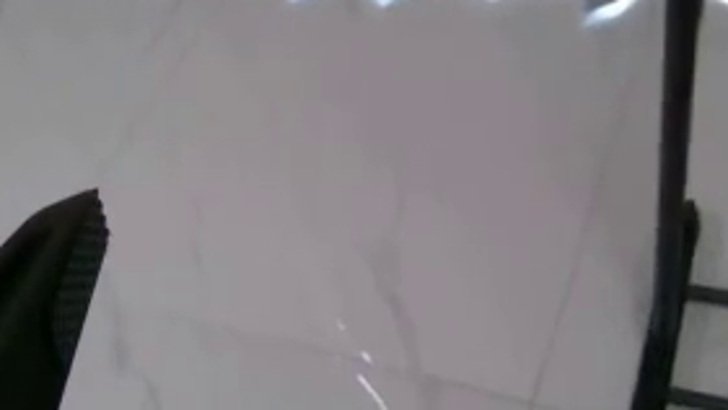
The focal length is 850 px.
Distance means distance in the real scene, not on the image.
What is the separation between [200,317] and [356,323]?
231mm

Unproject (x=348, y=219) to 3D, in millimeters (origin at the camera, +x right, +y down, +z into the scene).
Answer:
(-22, 22, 1238)

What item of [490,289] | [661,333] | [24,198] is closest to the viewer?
[661,333]

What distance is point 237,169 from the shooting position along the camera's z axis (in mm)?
1347

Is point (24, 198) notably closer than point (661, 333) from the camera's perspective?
No

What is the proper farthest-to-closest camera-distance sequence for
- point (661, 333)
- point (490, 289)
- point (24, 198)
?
1. point (24, 198)
2. point (490, 289)
3. point (661, 333)

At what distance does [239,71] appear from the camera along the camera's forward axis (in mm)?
1483

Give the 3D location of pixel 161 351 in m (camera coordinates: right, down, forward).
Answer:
(-0.284, 0.206, 1.180)

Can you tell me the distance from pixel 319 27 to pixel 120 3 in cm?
44.7

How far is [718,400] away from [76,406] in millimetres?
815

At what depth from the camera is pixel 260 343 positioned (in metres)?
1.148

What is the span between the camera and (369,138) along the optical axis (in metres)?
1.317

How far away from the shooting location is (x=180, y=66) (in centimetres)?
152.3

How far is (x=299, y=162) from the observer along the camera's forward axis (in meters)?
1.324

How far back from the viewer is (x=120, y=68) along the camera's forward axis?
1.562 m

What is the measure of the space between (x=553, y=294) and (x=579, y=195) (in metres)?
0.158

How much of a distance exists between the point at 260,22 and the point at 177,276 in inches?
20.90

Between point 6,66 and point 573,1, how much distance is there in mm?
1073

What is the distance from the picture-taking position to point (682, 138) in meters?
0.733

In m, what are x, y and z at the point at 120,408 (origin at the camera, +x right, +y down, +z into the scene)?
(-0.332, 0.278, 1.138)

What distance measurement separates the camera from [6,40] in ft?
5.563

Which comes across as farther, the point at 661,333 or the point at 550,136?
the point at 550,136

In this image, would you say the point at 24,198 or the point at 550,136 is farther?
the point at 24,198
